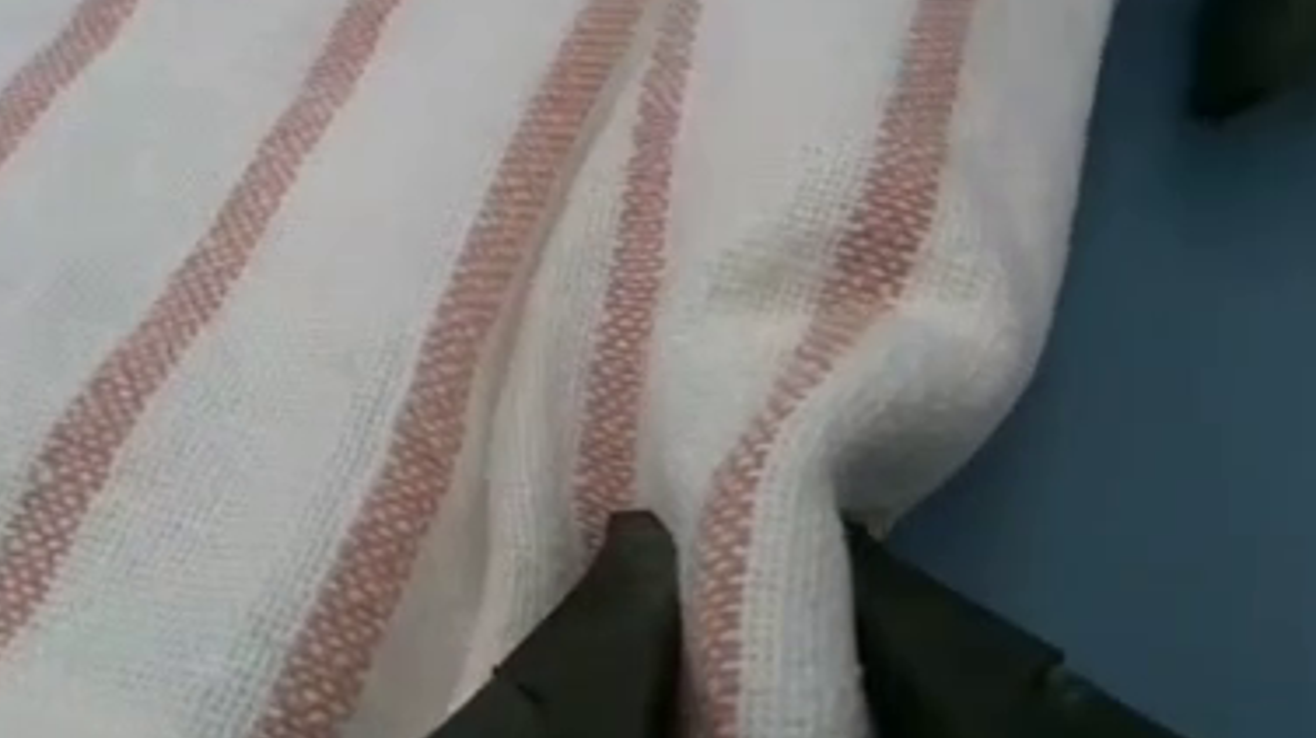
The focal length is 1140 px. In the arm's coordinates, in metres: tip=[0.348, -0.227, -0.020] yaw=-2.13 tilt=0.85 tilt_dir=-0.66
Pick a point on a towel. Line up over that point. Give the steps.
Towel: at (253, 173)
Where the gripper would land: (730, 593)
Error right in the image ≈ -0.054 m
Error up in the image ≈ 0.052 m
Image right, in the arm's axes = (cos(yaw), sin(yaw)) = (cos(-2.13), sin(-2.13)) = (-0.531, -0.848)
Image up, in the arm's axes = (-sin(yaw), cos(yaw)) = (0.848, -0.531)
Move = error right × image right + error up × image up = -0.054 × (-0.531, -0.848) + 0.052 × (0.848, -0.531) = (0.073, 0.018) m
New position = tip + move = (0.348, -0.227) + (0.073, 0.018) = (0.421, -0.209) m
Distance to move = √(0.073² + 0.018²) = 0.075 m
Lined up before the move (within 0.02 m)? 0.075 ≥ 0.02, so no
